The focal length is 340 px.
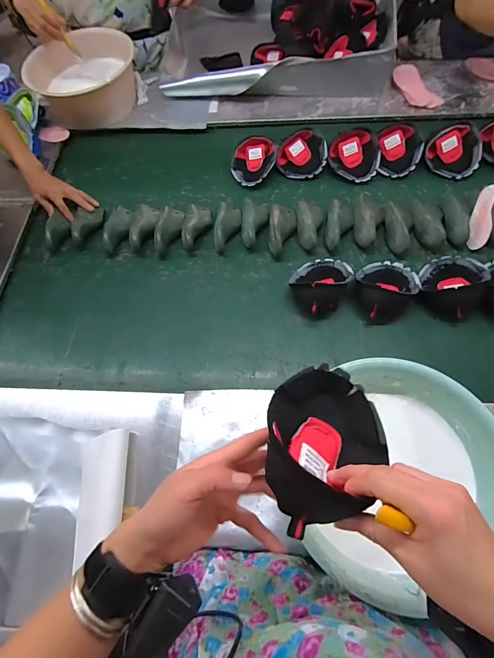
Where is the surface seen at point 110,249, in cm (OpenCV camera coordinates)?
(-32.6, -19.0, 81.4)

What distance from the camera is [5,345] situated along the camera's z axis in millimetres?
736

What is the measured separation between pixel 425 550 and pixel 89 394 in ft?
2.020

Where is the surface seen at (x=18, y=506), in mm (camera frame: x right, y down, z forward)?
(-379, 295, 565)

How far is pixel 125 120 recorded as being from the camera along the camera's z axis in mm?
970

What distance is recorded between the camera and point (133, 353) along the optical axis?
2.294 feet

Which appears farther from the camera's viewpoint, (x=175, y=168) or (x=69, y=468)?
(x=175, y=168)

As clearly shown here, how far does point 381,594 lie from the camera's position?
417 mm

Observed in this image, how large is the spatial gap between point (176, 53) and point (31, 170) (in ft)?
1.952

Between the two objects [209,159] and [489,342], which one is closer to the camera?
[489,342]

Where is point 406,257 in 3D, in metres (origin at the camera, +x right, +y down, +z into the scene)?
(0.349, -0.156, 0.744)

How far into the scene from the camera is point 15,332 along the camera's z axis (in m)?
0.748

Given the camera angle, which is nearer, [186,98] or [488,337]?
[488,337]

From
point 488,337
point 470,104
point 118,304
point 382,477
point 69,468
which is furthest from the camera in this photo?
point 470,104

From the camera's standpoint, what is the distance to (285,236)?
2.528 ft

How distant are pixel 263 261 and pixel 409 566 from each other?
64.0cm

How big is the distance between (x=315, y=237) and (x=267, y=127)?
40.3 cm

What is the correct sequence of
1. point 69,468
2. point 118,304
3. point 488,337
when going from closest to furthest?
point 69,468, point 488,337, point 118,304

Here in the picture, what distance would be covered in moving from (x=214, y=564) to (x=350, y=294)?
53.0 cm

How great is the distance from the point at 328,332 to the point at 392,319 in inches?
5.68

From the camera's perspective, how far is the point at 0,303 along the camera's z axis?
30.55 inches

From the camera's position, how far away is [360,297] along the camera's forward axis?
0.689 m

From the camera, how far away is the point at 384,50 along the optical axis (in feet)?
2.766
